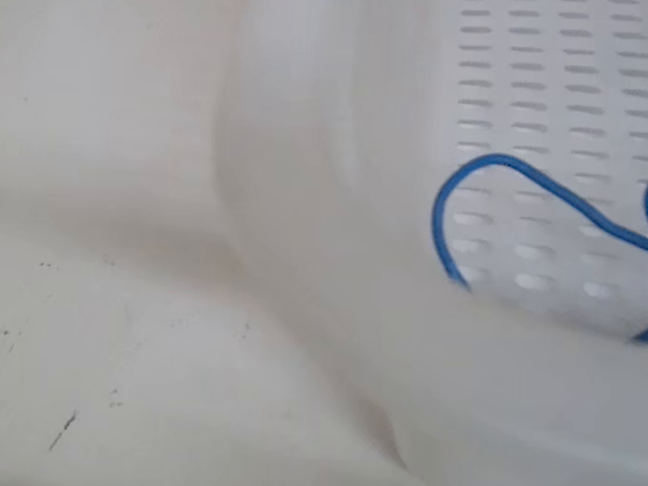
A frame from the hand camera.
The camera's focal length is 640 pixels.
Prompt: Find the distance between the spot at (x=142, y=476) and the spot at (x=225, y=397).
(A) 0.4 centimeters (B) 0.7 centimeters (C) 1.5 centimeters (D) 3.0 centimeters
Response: D

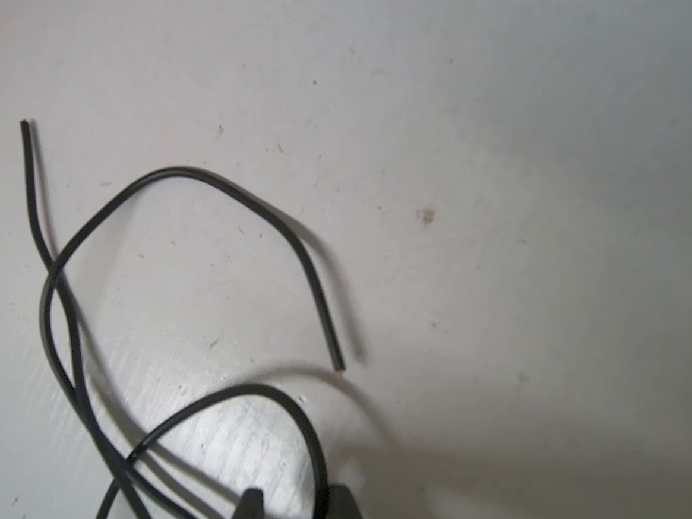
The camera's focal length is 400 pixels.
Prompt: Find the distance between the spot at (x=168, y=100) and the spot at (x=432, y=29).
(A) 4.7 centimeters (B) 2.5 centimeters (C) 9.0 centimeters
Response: C

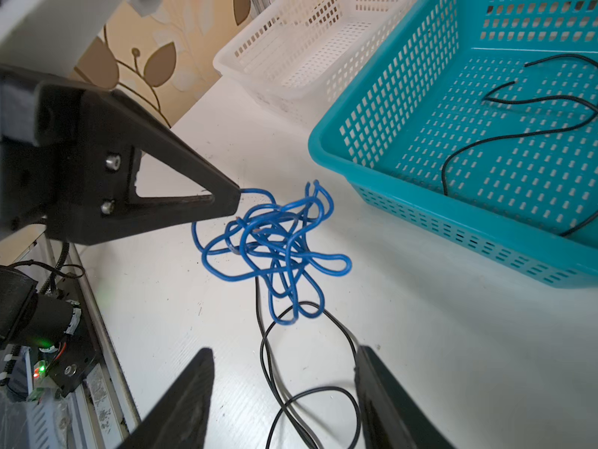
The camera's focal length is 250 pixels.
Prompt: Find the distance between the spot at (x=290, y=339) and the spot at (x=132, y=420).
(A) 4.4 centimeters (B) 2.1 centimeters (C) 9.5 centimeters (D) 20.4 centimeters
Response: D

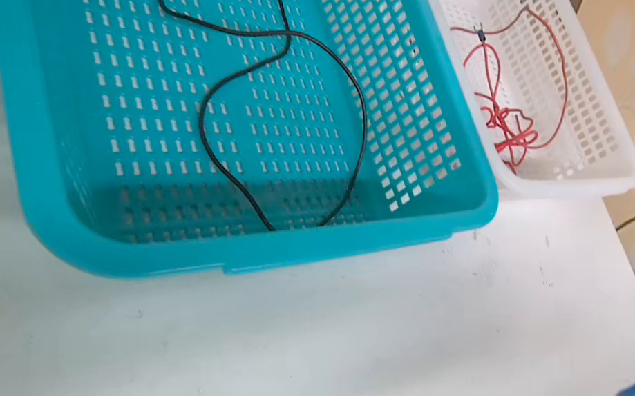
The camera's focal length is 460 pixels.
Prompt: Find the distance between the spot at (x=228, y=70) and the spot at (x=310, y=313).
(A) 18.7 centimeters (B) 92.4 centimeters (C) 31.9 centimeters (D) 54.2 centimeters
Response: A

